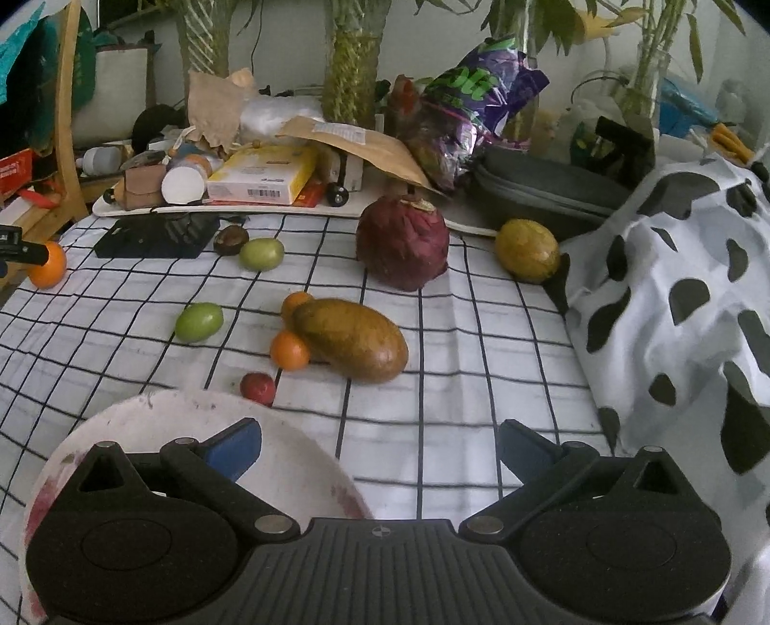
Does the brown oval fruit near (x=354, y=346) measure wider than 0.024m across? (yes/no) yes
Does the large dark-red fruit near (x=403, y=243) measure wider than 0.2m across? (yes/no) no
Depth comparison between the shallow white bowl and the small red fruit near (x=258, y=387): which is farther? small red fruit
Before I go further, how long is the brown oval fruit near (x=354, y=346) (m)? 0.076
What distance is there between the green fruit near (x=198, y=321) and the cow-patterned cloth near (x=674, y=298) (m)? 0.361
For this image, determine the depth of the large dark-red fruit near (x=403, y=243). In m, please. 0.255
